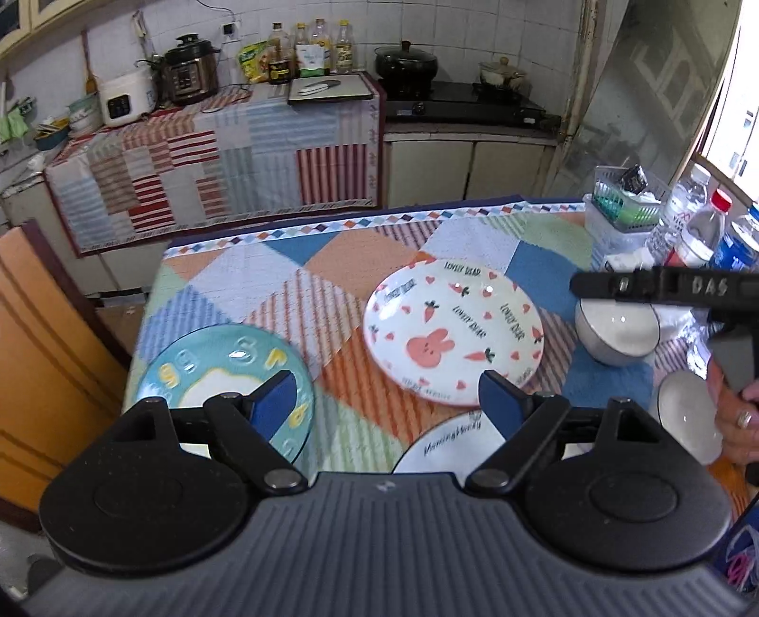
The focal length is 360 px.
To slide the blue egg plate located at [214, 375] away from the centre of the photo, which side of it should you push on, right or left? right
Moving sideways, through which edge could the plastic basket located at [622, 204] leave the frame after the shorter trip: right or left? right
